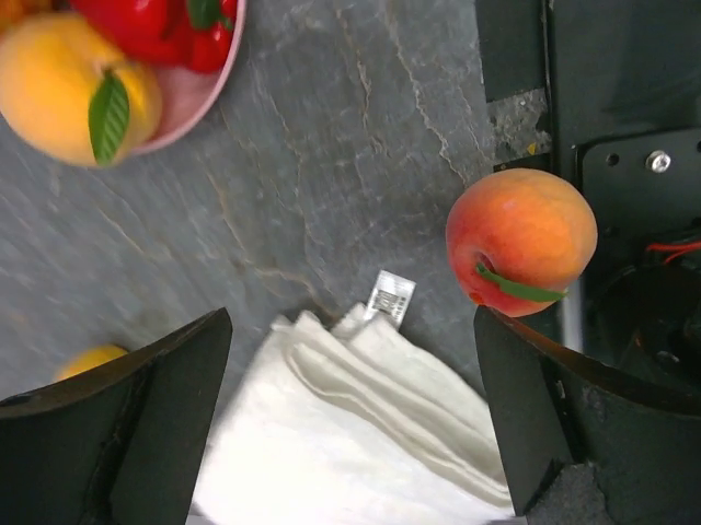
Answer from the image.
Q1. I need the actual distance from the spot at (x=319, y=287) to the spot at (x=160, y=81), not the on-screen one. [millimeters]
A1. 164

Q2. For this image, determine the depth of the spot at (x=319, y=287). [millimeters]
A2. 308

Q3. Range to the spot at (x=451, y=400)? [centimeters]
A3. 29.7

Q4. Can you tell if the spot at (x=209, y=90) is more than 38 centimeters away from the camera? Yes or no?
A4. no

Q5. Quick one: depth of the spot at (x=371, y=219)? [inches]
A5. 10.9

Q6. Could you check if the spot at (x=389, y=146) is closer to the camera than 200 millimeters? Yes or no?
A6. no

